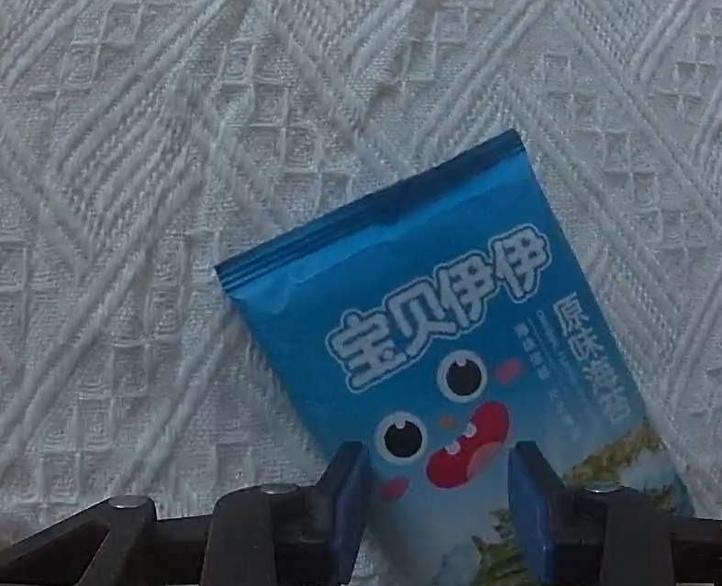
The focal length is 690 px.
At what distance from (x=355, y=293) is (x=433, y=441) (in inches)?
1.52

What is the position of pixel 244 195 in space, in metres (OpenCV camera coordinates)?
(-0.031, -0.026, 0.179)

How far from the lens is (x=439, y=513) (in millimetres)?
153

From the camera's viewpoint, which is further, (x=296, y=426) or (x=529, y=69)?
(x=529, y=69)

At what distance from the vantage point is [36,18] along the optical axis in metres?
0.171

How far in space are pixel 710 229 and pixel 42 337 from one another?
210 mm

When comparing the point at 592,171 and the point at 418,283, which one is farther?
the point at 592,171

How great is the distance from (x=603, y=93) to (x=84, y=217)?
0.534 feet

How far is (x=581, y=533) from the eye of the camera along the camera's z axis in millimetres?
95

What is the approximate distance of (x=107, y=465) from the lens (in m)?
0.164

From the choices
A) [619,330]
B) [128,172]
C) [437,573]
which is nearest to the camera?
[437,573]

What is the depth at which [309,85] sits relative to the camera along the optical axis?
7.34 inches

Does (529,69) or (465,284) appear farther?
(529,69)

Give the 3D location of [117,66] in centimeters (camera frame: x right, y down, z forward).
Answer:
(-6.9, -6.2, 17.5)

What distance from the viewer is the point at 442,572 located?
0.151 metres

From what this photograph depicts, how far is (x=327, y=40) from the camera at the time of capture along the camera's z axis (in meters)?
0.189

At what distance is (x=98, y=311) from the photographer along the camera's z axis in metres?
0.168

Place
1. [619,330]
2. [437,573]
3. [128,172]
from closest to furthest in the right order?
[437,573]
[128,172]
[619,330]

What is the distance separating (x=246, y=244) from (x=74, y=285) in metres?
0.047

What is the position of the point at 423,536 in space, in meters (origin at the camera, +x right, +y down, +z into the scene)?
(0.014, 0.057, 0.152)

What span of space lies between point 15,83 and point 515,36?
0.151 metres

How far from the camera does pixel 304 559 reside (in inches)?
3.79
